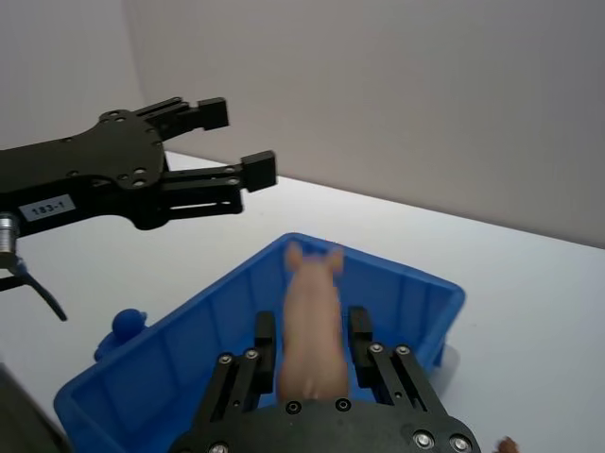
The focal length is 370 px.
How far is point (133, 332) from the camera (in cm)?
32.5
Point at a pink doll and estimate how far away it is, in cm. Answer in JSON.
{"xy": [312, 302], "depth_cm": 15.2}
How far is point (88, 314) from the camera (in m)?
0.398
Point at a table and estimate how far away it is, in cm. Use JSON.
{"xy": [529, 284], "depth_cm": 40.1}
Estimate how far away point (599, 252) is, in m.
0.447
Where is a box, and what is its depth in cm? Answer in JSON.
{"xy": [416, 293], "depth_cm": 31.4}
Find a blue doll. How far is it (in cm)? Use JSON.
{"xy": [128, 324], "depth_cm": 32.4}
